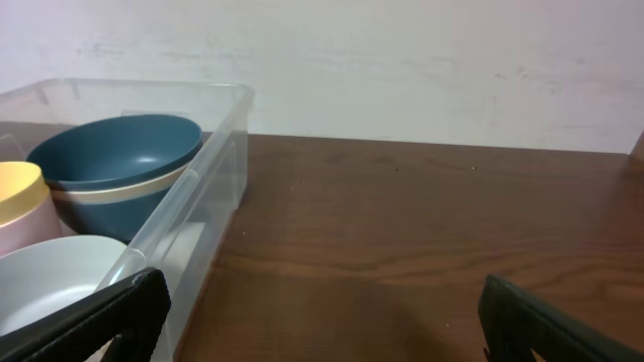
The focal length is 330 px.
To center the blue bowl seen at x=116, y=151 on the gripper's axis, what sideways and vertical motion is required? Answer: 24.8 cm left and 6.1 cm down
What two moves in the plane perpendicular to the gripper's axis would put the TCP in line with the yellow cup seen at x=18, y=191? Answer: 22.1 cm left and 3.5 cm down
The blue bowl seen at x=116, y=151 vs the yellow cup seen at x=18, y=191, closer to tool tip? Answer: yellow cup
